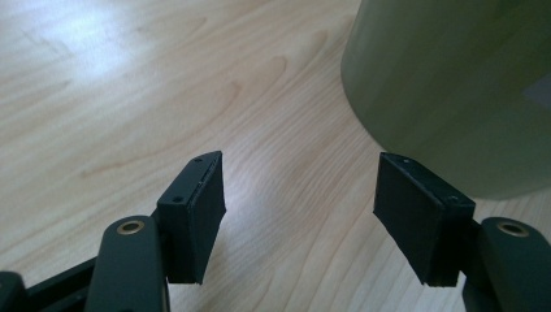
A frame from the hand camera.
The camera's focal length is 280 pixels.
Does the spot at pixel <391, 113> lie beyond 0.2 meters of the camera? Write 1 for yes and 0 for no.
0
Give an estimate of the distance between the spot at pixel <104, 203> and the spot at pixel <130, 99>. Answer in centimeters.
6.2 centimeters.
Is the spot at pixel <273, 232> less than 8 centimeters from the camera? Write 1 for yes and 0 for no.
0
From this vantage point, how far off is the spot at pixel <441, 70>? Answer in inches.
4.9 inches.
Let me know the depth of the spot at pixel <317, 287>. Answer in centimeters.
12.7 centimeters.
